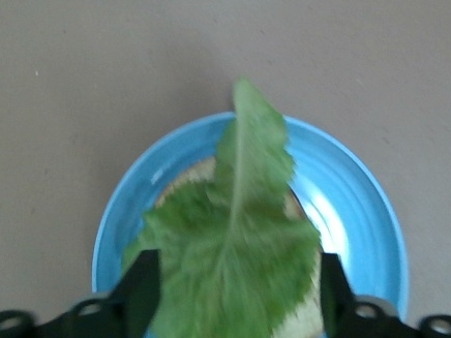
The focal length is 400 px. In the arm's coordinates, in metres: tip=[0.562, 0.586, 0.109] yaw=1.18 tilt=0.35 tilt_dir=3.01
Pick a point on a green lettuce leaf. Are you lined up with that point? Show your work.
Green lettuce leaf: at (235, 238)
Where the gripper would land: (262, 253)
Error right in the image ≈ -0.016 m
Error up in the image ≈ 0.008 m
Image right, in the arm's axes = (cos(yaw), sin(yaw)) = (cos(1.18), sin(1.18)) = (0.381, 0.925)
Image up, in the arm's axes = (-sin(yaw), cos(yaw)) = (-0.925, 0.381)
Move = error right * image right + error up * image up = -0.016 * (0.381, 0.925) + 0.008 * (-0.925, 0.381) = (-0.013, -0.012) m
New position = tip + move = (0.562, 0.586) + (-0.013, -0.012) = (0.549, 0.574) m
Length of the move = sqrt((-0.013)^2 + (-0.012)^2) = 0.018 m
Lined up (within 0.02 m)? 0.018 < 0.02, so yes
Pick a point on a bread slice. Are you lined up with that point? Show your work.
Bread slice: at (297, 336)
Where the gripper would land: (262, 253)
Error right in the image ≈ 0.019 m
Error up in the image ≈ -0.053 m
Image right, in the arm's axes = (cos(yaw), sin(yaw)) = (cos(1.18), sin(1.18)) = (0.381, 0.925)
Image up, in the arm's axes = (-sin(yaw), cos(yaw)) = (-0.925, 0.381)
Move = error right * image right + error up * image up = 0.019 * (0.381, 0.925) + (-0.053) * (-0.925, 0.381) = (0.056, -0.003) m
New position = tip + move = (0.562, 0.586) + (0.056, -0.003) = (0.618, 0.583) m
Length of the move = sqrt(0.056^2 + (-0.003)^2) = 0.056 m
Lined up (within 0.02 m)? 0.056 >= 0.02, so no
